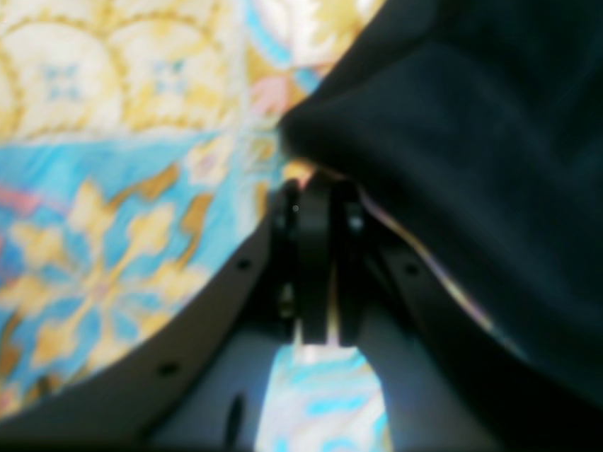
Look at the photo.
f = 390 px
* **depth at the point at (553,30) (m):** 0.099
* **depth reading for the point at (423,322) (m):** 0.066
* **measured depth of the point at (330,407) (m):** 0.127
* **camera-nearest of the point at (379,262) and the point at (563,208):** point at (379,262)
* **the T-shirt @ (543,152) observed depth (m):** 0.105
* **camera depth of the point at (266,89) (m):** 0.109
